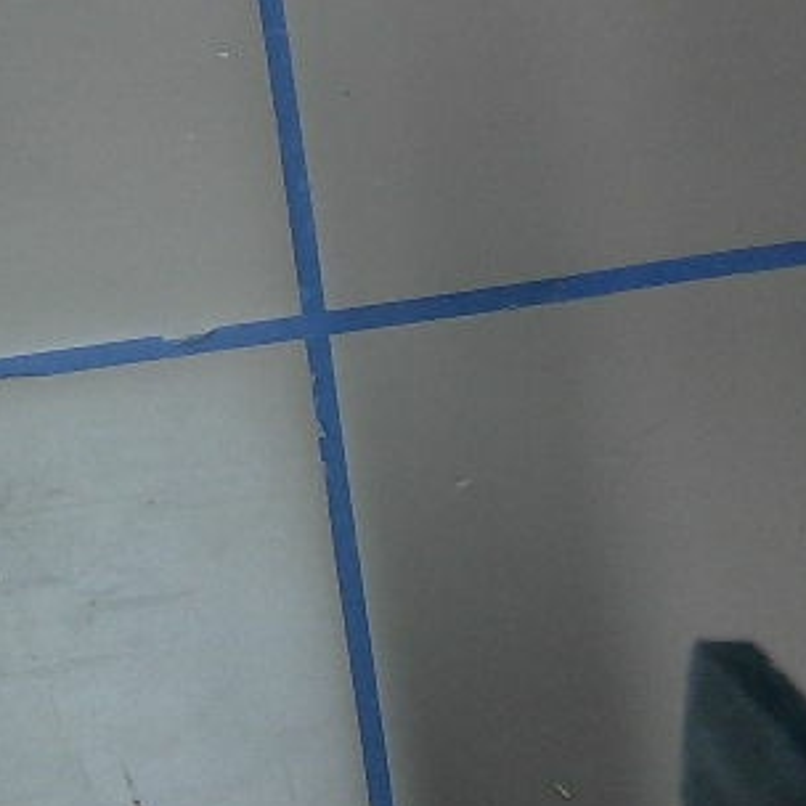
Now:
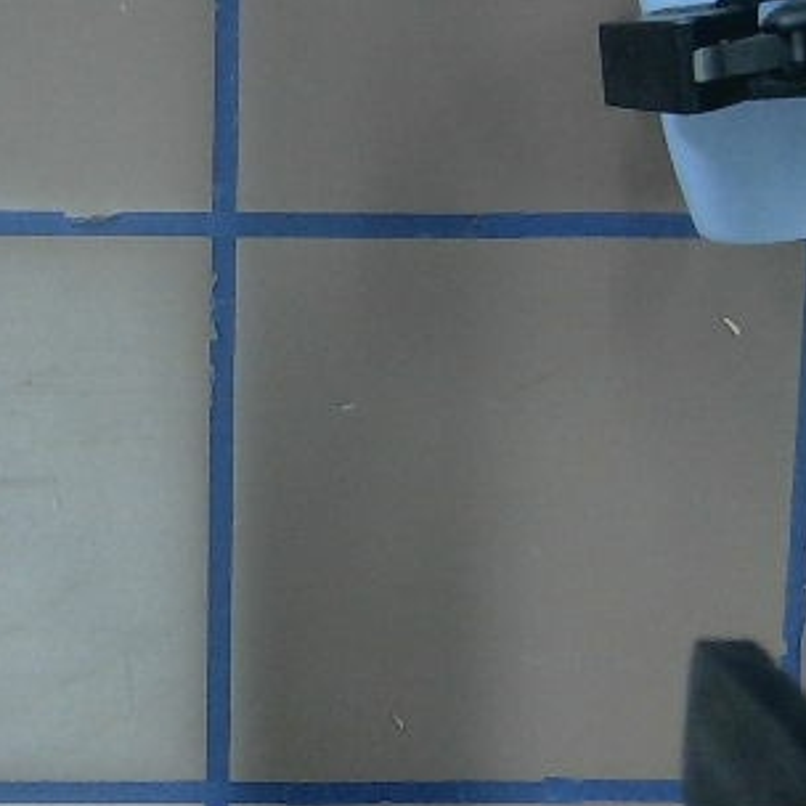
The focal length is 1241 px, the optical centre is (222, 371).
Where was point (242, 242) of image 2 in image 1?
[335, 339]
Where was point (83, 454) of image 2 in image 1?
[212, 565]
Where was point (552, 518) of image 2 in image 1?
[686, 566]
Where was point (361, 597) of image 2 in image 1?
[506, 670]
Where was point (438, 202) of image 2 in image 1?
[521, 272]
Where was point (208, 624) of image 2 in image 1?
[357, 716]
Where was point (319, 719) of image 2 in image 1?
[482, 798]
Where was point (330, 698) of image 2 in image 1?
[490, 776]
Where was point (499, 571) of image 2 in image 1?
[641, 626]
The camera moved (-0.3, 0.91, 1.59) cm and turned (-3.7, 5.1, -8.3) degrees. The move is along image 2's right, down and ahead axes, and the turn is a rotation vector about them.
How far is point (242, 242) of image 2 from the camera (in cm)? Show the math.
Match in image 1: (335, 339)
Lens distortion: small
Corrected for the turn = (335, 339) rotated by (3.7, -5.1, 8.3) degrees = (234, 268)
Disparity in y = 268 - 242 = 26 px
Pixels from centre = 268 - 371 = -103 px
Depth = (focal length * move down - pixels from centre * move ahead) / disparity = (1241 * 0.91 - (-103) * 1.59) / 26 = (1129.31 - (-163.77)) / 26 = 1293.08 / 26 = 49.7 cm
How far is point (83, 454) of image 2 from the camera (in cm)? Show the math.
Match in image 1: (212, 565)
Lens distortion: small
Corrected for the turn = (212, 565) rotated by (3.7, -5.1, 8.3) degrees = (80, 473)
Disparity in y = 473 - 454 = 19 px
Pixels from centre = 473 - 371 = 102 px
Depth = (focal length * move down - pixels from centre * move ahead) / disparity = (1241 * 0.91 - 102 * 1.59) / 19 = (1129.31 - 162.18) / 19 = 967.13 / 19 = 50.9 cm
